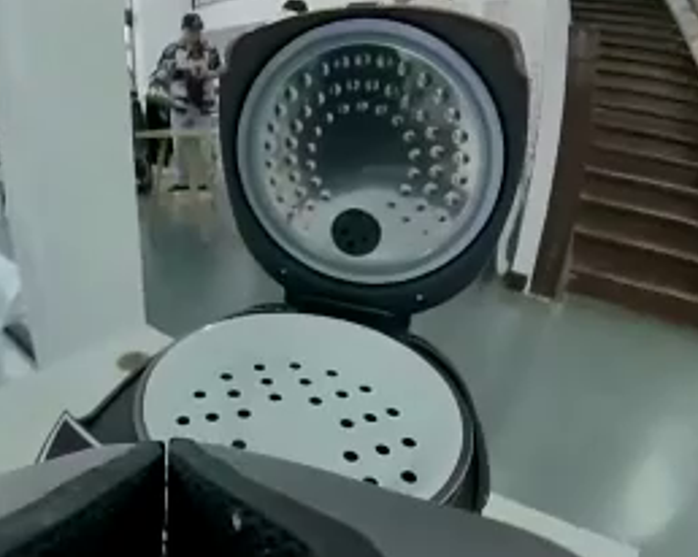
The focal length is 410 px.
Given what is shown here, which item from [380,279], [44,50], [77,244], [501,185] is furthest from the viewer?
[77,244]

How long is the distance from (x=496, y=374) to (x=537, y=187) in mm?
986

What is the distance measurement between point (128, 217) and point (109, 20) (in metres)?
0.45

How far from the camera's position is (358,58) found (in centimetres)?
31.1

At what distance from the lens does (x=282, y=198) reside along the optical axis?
393 mm

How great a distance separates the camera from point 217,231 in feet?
9.43

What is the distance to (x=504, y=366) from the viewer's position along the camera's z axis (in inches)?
66.74

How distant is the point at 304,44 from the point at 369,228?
172 millimetres

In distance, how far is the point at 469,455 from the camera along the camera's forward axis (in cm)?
26.1

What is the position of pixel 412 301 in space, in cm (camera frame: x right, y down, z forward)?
(5.8, 2.1, 40.0)

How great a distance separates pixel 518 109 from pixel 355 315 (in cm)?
22.4

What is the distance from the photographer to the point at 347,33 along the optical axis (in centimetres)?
29.7

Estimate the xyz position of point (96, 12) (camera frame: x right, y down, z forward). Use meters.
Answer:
(-0.462, -0.552, 0.610)

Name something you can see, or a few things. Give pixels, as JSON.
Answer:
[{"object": "perforated inner plate", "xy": [312, 393]}]

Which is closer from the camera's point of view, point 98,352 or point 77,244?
point 98,352

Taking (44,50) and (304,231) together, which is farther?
(44,50)

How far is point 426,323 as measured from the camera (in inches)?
76.54

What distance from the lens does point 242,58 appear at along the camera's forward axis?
31.8 centimetres
